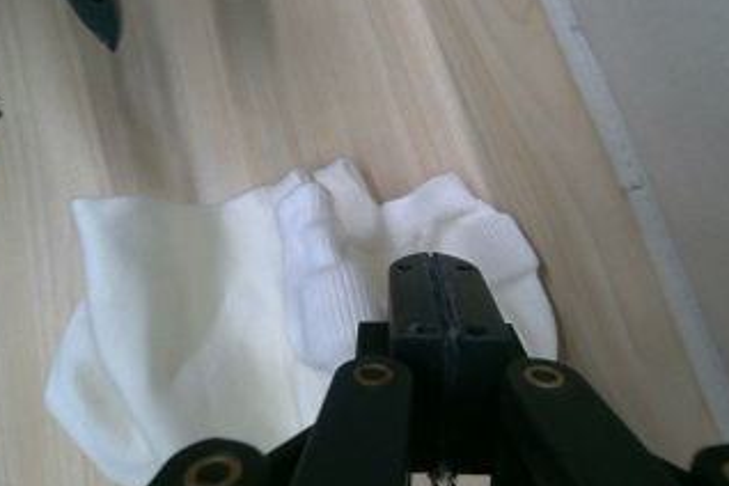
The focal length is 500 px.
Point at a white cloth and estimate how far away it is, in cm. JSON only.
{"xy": [237, 285], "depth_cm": 16.2}
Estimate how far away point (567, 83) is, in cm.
16.2
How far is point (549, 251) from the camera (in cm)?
15.3
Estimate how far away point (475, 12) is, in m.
0.17
